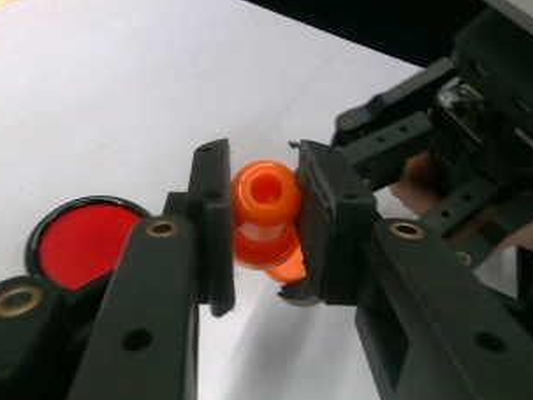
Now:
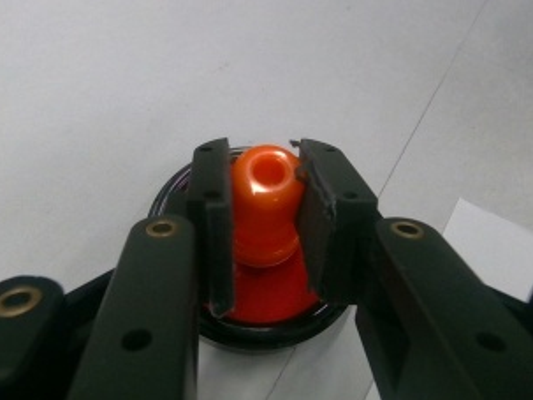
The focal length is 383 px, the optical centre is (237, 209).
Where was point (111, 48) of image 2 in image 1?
[23, 133]
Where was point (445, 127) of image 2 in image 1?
hidden
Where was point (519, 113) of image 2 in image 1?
hidden
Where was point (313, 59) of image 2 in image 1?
[163, 144]
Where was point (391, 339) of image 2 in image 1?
on the gripper
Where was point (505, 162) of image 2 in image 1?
hidden
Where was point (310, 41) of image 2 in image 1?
[163, 133]
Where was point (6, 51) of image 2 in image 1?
out of view
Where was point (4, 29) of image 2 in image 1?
out of view
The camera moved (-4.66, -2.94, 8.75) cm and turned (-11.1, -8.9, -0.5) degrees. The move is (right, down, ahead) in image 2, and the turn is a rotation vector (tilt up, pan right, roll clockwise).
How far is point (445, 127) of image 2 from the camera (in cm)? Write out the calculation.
Same point in image 1: hidden, so can't triangulate
Estimated depth: about 16.3 cm
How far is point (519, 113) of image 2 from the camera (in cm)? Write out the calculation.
Same point in image 1: hidden, so can't triangulate
Estimated depth: about 17.0 cm
